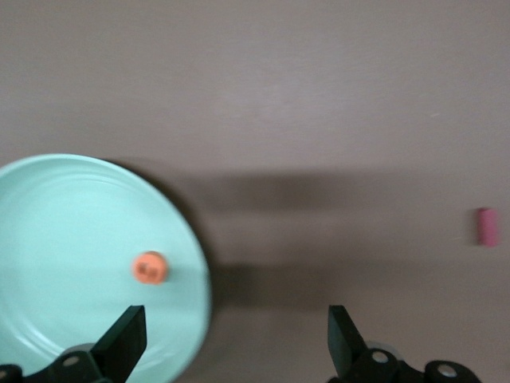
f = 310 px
- Does the green plate near column 78, row 215 appear on the right-hand side relative to the gripper? Reply YES or NO.
- NO
- In the wrist cam, what up/down offset separates the end effector's pointing axis from the green plate near column 78, row 215?
- up by 1.5in
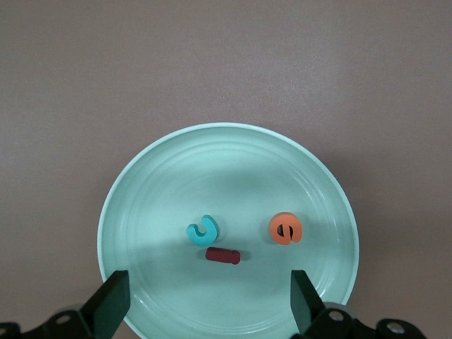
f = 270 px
- Does the plate near column 237, row 173 appear on the right-hand side relative to the gripper? Reply YES or NO.
- YES
- In the wrist cam, what up/down offset separates the end effector's pointing axis from the plate near column 237, row 173?
- up by 2.2in
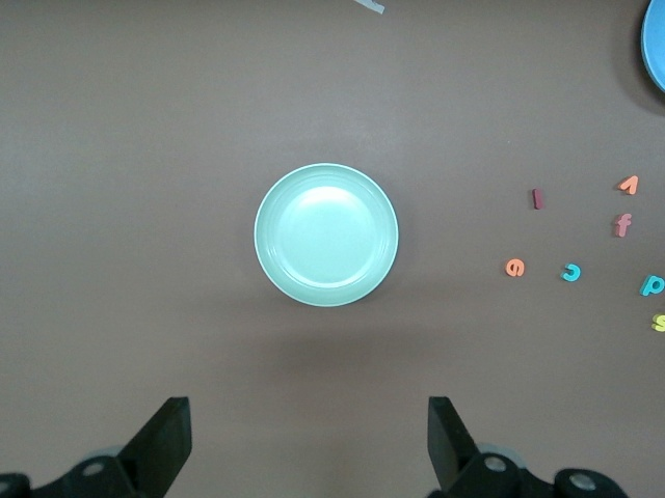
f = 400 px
- In the wrist cam, what up/down offset separates the end effector's pointing axis from the plate near column 326, row 236?
- up by 2.0in
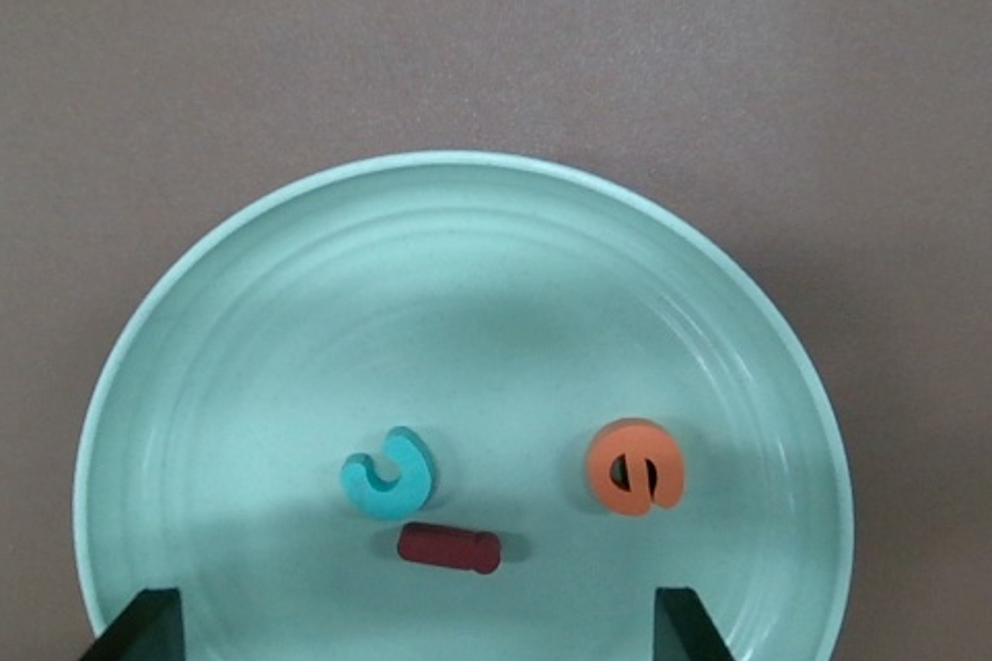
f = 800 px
- In the wrist cam, what up/down offset separates the end effector's pointing axis from the plate near column 499, row 305?
- up by 2.2in
